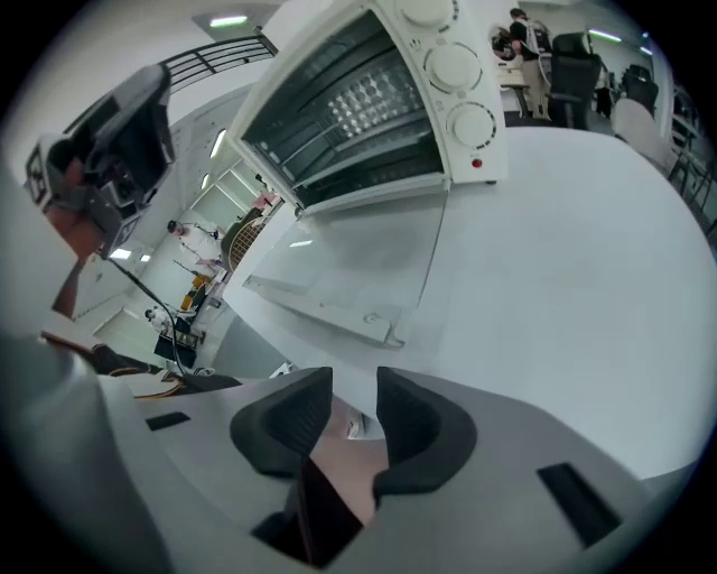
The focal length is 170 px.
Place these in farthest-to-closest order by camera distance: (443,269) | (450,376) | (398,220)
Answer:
1. (398,220)
2. (443,269)
3. (450,376)

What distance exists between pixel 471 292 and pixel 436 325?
0.049 meters

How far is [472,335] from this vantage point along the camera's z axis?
0.132 m

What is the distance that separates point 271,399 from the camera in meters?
0.062

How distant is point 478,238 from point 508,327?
106 mm

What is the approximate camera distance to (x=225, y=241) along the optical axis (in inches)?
43.52

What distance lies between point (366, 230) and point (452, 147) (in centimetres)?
17.3

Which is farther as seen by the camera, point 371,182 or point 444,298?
point 371,182

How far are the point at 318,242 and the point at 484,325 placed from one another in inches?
12.16

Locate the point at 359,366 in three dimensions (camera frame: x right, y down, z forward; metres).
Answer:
(0.001, 0.090, 0.176)

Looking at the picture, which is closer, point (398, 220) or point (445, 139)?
point (445, 139)

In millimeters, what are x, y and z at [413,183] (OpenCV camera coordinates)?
(83, -151, 223)

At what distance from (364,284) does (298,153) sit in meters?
0.375

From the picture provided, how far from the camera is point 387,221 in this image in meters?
0.265

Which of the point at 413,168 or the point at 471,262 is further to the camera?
the point at 413,168

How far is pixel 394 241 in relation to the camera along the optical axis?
23.4 cm

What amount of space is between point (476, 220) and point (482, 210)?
2.1cm

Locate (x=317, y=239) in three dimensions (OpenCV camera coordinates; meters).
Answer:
(-0.085, -0.096, 0.344)

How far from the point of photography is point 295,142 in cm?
32.2

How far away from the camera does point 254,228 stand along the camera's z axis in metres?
1.220

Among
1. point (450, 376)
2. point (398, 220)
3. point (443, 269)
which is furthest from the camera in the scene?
point (398, 220)

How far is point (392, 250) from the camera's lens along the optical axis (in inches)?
8.96

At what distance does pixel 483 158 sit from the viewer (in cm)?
14.3
